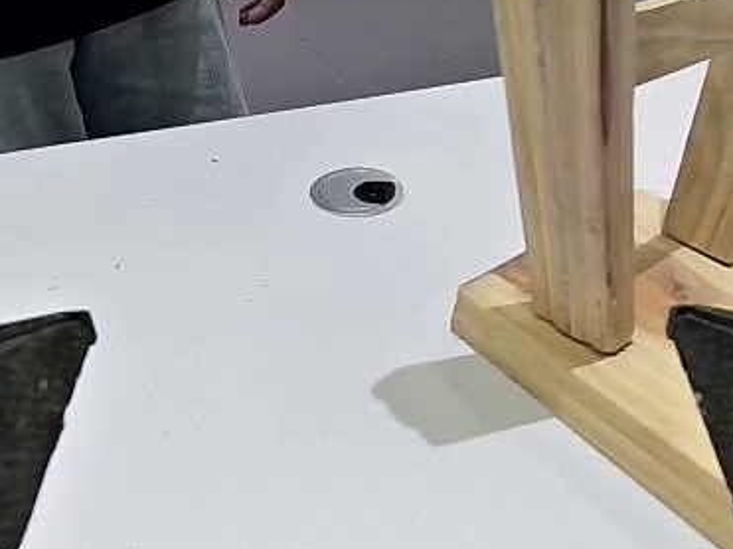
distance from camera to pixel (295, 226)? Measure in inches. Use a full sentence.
The depth of pixel (295, 226) is 14.2 in.
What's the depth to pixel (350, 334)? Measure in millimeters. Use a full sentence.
In camera coordinates, pixel (350, 334) has a depth of 283 mm.
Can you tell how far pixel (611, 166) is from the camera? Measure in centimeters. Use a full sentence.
Pixel (611, 166) is at a depth of 18.9 cm.
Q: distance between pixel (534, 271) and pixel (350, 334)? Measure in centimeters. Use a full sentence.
distance from pixel (534, 271) to pixel (350, 334) is roughly 9.4 cm
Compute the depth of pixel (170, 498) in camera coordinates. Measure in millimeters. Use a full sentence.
From the lens, pixel (170, 498) is about 214 mm away.
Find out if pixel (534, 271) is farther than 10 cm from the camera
Yes
